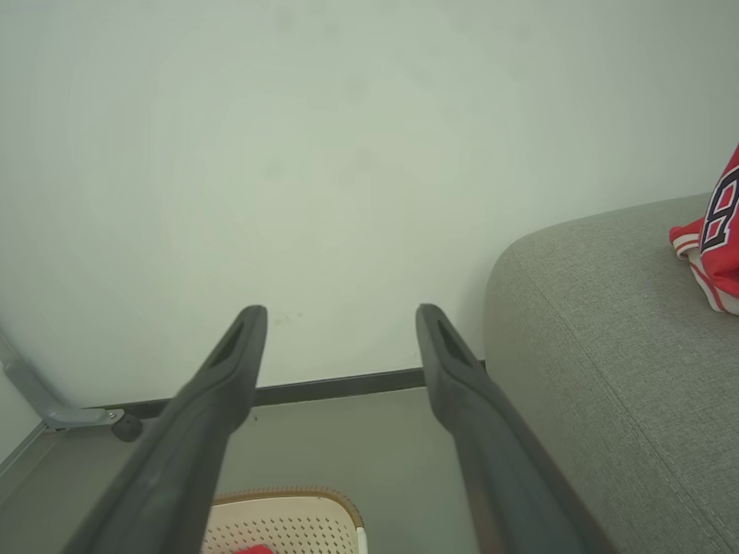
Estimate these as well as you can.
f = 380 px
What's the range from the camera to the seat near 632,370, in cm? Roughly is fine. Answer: ~28 cm.
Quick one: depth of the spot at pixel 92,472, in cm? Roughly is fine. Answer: ~73 cm.
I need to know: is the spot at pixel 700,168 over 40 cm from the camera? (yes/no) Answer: Yes.
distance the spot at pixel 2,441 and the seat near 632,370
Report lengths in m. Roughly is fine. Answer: ~1.11 m.
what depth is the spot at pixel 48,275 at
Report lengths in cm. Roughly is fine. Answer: ~70 cm.
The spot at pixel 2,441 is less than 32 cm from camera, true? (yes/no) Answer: No.
